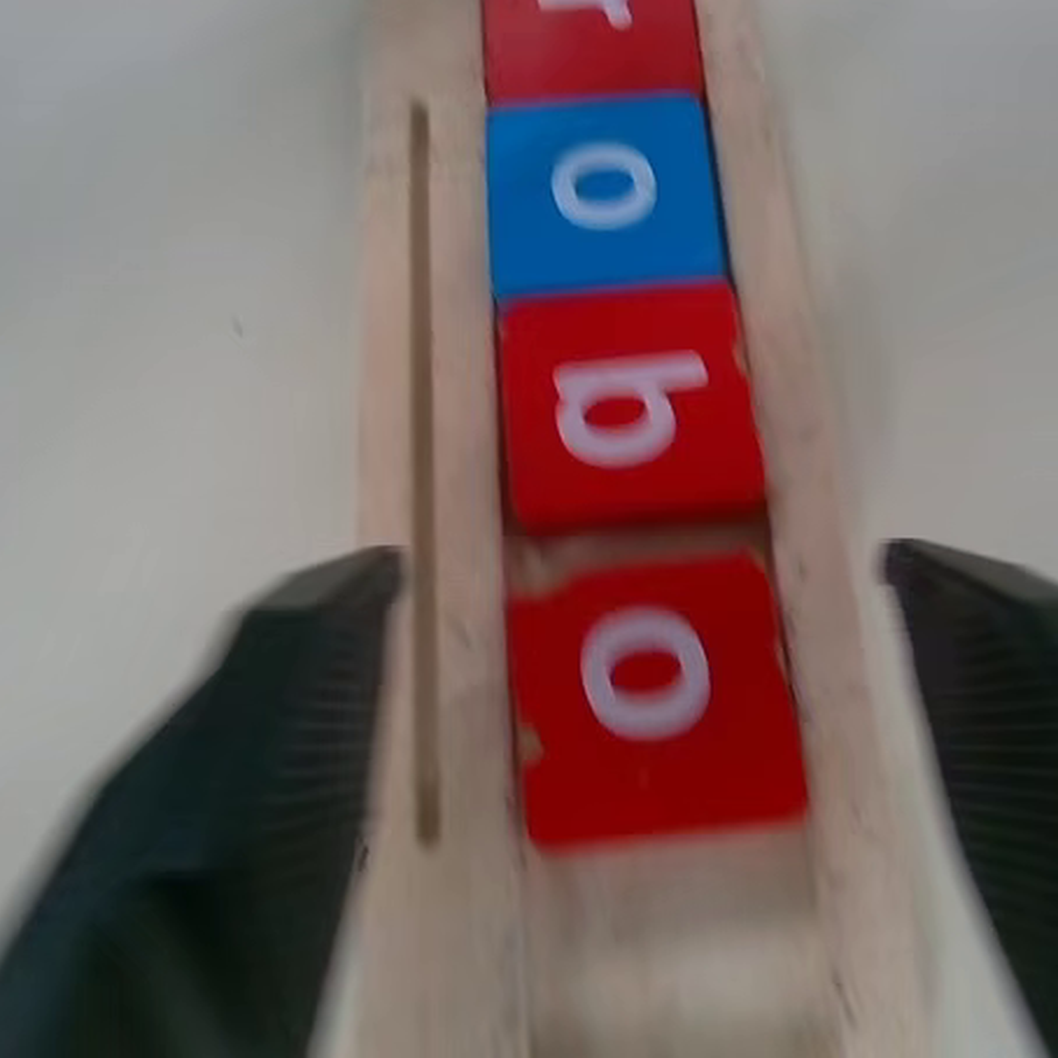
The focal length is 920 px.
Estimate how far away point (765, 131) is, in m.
0.132
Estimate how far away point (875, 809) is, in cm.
10.4
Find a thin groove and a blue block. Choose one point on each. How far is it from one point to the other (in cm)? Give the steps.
Thin groove: at (420, 301), depth ≈ 12.5 cm
Blue block: at (602, 201), depth ≈ 12.3 cm
Difference across the image ≈ 2.8 cm
Depth difference = 12.5 − 12.3 = 0.2 cm
Distance = √(difference across the image² + depth difference²) = √(2.8² + 0.2²) = 2.8 cm
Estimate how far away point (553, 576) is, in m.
0.112
